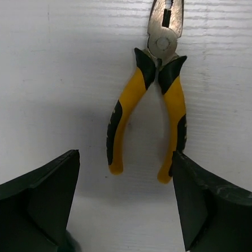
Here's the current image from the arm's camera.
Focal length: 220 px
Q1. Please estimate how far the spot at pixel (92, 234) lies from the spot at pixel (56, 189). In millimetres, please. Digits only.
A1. 139

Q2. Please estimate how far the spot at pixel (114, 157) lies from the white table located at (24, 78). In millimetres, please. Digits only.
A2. 91

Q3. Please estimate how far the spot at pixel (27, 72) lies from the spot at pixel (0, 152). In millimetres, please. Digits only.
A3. 78

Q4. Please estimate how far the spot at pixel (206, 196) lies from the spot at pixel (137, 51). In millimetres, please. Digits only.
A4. 104

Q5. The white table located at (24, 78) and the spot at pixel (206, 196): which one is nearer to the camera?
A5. spot at pixel (206, 196)

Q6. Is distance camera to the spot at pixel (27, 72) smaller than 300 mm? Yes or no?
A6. Yes

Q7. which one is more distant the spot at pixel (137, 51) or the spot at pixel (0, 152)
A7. spot at pixel (0, 152)

